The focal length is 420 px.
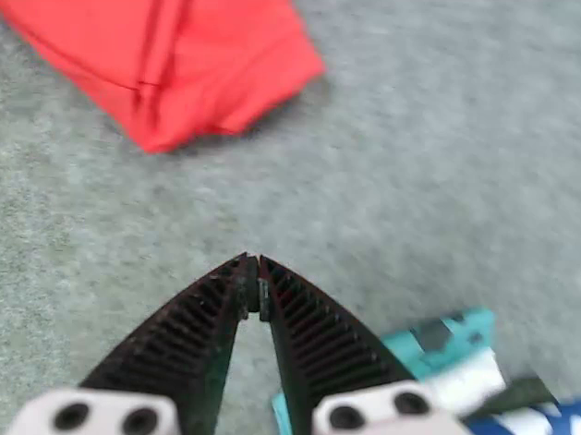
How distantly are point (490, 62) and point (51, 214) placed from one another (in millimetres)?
242

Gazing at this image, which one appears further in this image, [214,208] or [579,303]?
[579,303]

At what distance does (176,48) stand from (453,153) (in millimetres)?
157

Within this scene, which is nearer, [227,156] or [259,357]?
[227,156]

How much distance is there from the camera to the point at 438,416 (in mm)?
75

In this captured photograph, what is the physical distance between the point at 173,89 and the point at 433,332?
20.4 centimetres

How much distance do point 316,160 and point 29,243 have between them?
0.154 meters

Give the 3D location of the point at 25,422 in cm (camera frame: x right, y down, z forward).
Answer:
(-4.4, 3.4, 7.0)

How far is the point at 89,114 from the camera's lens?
20.0cm

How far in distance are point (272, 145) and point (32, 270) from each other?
14.0cm

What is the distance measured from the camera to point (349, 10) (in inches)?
8.10

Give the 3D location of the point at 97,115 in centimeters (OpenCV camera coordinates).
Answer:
(-9.3, -4.9, 20.0)

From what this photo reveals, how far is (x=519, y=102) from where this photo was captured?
236 mm

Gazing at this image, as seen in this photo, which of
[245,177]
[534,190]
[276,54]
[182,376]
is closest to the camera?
[182,376]

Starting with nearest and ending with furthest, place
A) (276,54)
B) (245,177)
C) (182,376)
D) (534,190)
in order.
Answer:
(182,376) → (276,54) → (245,177) → (534,190)

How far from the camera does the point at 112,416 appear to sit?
0.072 m

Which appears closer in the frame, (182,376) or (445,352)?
(182,376)

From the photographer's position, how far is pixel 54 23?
178 millimetres

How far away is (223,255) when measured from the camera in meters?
0.232

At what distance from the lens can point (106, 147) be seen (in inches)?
8.09

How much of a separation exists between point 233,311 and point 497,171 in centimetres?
19.7

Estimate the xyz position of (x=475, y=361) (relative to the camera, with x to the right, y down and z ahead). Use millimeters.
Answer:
(115, 90, 266)

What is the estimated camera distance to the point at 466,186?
0.806 ft
